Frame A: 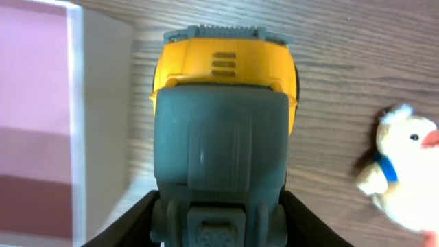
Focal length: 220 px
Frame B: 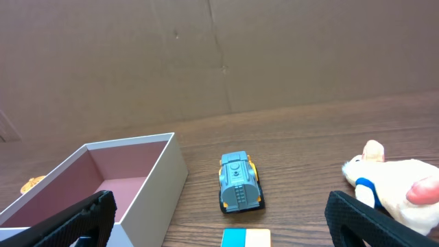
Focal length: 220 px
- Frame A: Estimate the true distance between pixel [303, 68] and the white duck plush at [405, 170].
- 13.4 centimeters
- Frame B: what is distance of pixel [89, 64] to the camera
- 63.6 centimeters
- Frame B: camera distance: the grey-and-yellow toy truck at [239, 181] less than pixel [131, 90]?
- Yes
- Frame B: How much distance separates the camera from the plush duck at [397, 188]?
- 23.7 centimeters
